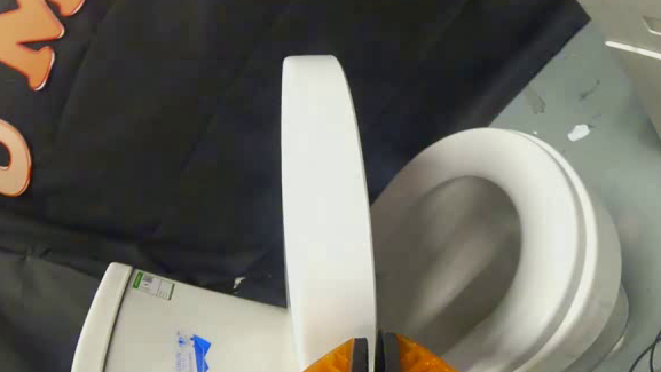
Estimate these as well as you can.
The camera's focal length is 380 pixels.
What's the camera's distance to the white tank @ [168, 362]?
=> 41.0 centimeters
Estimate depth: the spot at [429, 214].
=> 47.4 centimeters
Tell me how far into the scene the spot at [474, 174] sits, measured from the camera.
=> 40.0 centimeters
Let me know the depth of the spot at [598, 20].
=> 33.0 centimeters
